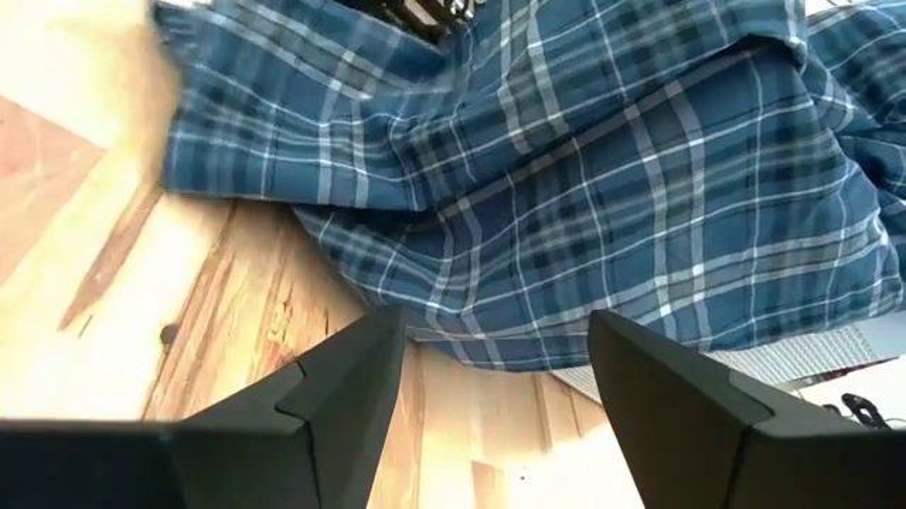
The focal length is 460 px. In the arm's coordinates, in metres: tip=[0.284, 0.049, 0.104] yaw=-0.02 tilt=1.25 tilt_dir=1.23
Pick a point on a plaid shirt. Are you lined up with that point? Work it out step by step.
Plaid shirt: at (627, 156)
Where the gripper would land if lowered straight down: (261, 464)
Gap right in the image ≈ 0.052 m
Gap up in the image ≈ 0.094 m
Image right, in the arm's axes = (cos(yaw), sin(yaw)) = (cos(-0.02), sin(-0.02)) = (1.000, -0.020)
Image up, in the arm's axes = (-sin(yaw), cos(yaw)) = (0.020, 1.000)
Move = gap right * image right + gap up * image up = 0.052 * (1.000, -0.020) + 0.094 * (0.020, 1.000) = (0.054, 0.093) m
Target = tip + move = (0.284, 0.049) + (0.054, 0.093) = (0.338, 0.142) m
Length of the move = sqrt(0.054^2 + 0.093^2) = 0.108 m
Lined up (within 0.02 m)? 0.108 >= 0.02, so no
